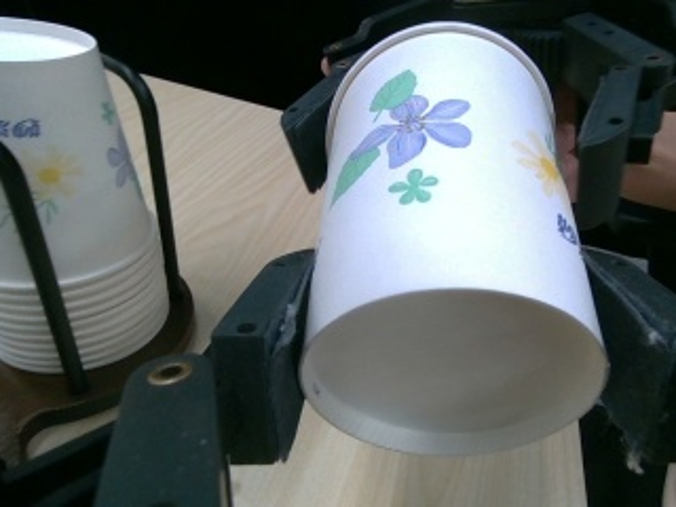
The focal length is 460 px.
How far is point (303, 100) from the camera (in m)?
0.141
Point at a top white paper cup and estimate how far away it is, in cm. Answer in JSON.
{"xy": [455, 355], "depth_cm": 6.8}
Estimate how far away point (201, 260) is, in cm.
29.3
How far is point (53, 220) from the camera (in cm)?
16.2
